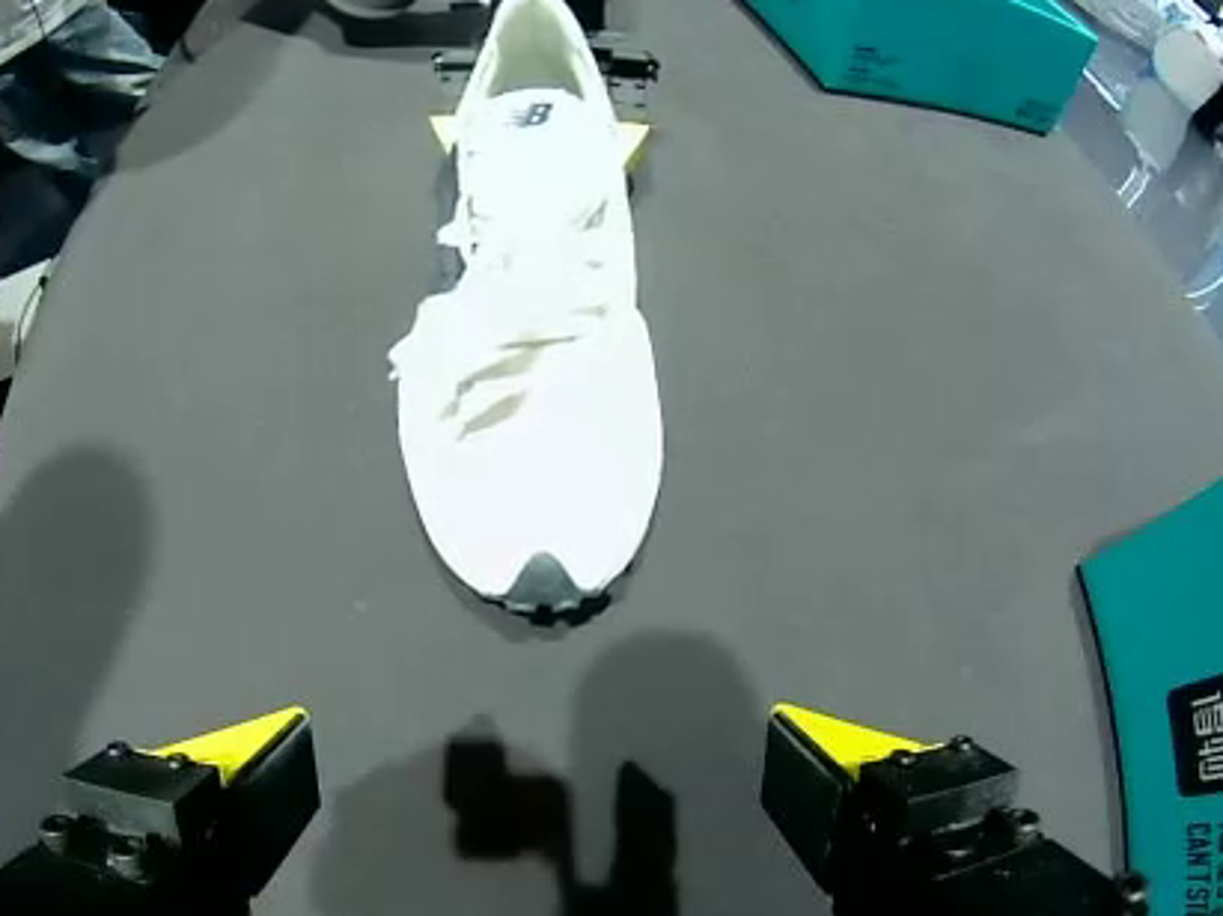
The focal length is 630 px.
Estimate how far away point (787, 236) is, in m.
0.330
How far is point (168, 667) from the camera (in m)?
0.238
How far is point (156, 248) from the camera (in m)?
0.345
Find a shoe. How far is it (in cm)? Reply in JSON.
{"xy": [528, 379], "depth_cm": 20.9}
